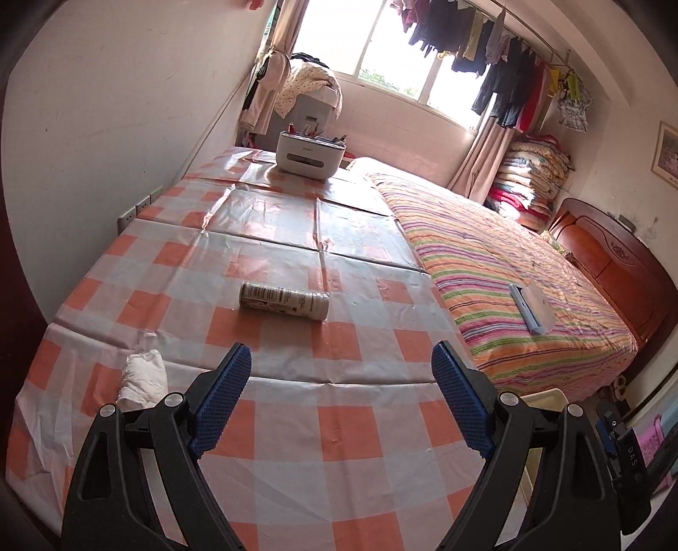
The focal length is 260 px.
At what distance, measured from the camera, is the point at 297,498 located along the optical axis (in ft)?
0.481

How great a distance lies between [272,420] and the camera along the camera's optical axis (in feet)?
0.647

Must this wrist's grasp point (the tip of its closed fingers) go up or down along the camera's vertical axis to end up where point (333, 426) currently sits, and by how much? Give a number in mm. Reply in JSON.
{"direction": "down", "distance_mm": 99}

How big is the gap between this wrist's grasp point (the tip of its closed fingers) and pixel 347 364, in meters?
0.155

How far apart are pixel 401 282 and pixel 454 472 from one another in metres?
0.315

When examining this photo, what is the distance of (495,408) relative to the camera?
6.7cm

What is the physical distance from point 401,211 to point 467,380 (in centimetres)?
80.3

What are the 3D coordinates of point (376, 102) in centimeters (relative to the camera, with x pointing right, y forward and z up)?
(36.8, 220.8, 179.4)

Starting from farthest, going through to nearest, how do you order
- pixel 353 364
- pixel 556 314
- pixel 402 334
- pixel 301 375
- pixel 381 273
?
pixel 556 314, pixel 381 273, pixel 402 334, pixel 353 364, pixel 301 375

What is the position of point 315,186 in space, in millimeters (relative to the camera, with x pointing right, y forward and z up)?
(-72, 709, 262)

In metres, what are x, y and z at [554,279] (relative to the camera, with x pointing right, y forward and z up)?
(0.987, 0.902, -0.003)

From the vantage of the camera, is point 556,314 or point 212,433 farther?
point 556,314

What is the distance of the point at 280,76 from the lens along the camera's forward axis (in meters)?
1.179

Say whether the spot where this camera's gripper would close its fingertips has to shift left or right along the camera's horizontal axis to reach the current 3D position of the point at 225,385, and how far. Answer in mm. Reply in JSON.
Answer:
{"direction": "left", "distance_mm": 44}

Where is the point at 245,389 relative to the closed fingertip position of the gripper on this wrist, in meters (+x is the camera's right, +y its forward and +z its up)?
(-0.086, 0.082, -0.066)

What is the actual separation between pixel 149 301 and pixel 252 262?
160 millimetres

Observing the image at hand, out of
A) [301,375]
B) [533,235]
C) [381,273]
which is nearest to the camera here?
[301,375]

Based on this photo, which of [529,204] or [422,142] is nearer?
[529,204]

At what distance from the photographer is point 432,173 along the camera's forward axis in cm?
270.6

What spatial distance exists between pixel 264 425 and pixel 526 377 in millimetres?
501

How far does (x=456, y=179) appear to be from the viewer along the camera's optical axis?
8.664 ft

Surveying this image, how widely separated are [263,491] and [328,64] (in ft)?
9.397

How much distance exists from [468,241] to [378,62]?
239.3 centimetres

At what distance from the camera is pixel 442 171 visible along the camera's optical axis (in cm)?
268.7

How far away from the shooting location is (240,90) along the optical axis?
1093 millimetres

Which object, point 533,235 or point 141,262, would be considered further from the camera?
point 533,235

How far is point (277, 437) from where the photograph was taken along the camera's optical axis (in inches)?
7.34
